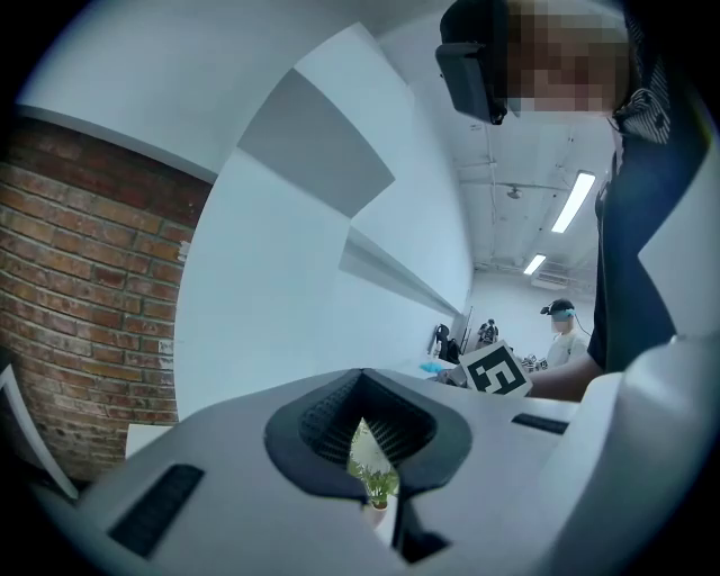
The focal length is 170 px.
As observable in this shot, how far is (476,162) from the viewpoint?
1476 millimetres

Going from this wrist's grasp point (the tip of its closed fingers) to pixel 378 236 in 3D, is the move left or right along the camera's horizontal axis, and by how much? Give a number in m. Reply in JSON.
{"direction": "right", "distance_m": 0.076}

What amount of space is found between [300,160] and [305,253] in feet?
0.809

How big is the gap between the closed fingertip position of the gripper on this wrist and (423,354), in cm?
238.9

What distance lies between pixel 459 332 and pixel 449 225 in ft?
10.294

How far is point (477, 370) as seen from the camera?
0.164 meters

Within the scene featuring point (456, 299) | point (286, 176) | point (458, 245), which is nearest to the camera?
point (286, 176)

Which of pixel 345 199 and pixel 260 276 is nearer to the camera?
pixel 260 276

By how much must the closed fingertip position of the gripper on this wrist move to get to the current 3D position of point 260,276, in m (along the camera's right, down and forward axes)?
(-0.252, -0.083, 0.276)

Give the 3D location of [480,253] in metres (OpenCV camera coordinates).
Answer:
(2.944, -0.838, 3.576)

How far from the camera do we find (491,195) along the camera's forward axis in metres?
1.839

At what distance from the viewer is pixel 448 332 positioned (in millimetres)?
2450

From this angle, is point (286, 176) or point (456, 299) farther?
point (456, 299)

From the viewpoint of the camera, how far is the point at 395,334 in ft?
4.516

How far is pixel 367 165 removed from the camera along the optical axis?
0.408 m

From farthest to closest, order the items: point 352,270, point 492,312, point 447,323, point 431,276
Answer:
point 492,312 > point 447,323 > point 431,276 > point 352,270

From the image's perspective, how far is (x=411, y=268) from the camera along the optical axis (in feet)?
3.414

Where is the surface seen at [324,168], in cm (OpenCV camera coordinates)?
(-9.0, -31.1, 38.3)

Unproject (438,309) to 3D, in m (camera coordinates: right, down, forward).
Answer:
(1.147, 0.317, 2.338)

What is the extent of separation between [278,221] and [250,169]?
144 millimetres

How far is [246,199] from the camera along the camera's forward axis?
324 millimetres

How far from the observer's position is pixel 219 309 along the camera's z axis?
326mm

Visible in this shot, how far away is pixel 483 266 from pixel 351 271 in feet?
15.308

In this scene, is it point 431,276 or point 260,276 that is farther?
point 431,276

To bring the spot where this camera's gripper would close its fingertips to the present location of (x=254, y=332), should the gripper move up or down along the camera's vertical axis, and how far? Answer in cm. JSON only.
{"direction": "down", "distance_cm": 6.2}

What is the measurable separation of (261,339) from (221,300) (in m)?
0.148

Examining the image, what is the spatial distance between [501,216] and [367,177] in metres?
2.995
